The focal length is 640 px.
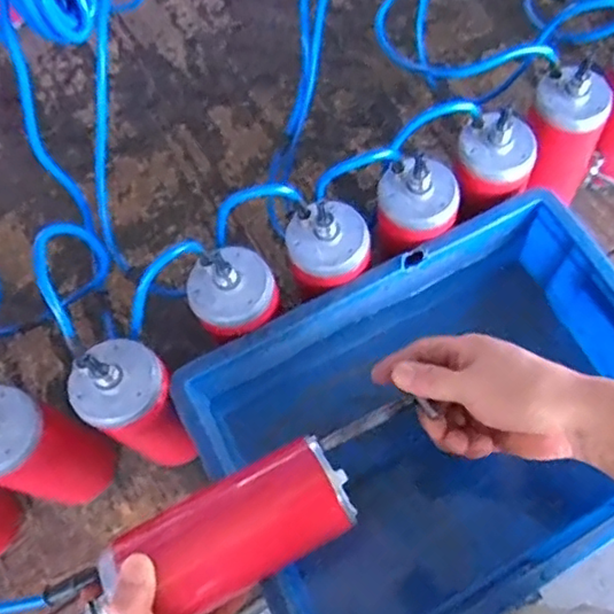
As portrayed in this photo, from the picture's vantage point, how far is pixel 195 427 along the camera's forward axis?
54.5 centimetres

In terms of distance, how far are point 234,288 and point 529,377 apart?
0.846 feet

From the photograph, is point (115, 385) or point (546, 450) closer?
point (546, 450)

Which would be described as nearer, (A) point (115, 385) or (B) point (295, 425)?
(A) point (115, 385)

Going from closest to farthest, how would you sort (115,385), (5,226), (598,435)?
(598,435), (115,385), (5,226)

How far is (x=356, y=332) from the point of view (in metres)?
0.66

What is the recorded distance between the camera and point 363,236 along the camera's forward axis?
0.57 m

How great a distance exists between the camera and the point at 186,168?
0.85 metres

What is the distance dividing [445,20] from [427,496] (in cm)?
67.7

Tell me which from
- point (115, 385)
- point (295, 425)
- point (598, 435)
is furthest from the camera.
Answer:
point (295, 425)

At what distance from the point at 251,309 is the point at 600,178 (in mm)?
452

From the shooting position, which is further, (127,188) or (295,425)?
(127,188)

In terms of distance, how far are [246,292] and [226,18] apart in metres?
0.55

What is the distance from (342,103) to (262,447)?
1.532ft

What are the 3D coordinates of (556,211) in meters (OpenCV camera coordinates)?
(0.236, -0.091, 0.592)

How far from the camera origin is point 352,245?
0.57 meters

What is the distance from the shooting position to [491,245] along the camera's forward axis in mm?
638

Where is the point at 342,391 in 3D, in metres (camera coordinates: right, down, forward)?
(0.037, 0.088, 0.653)

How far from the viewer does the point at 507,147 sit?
1.945ft

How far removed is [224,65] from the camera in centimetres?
90.9

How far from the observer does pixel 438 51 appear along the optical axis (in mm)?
908

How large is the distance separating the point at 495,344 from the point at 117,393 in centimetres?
30.5

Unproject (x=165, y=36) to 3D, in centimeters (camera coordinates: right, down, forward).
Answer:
(-19.4, -37.5, 92.4)
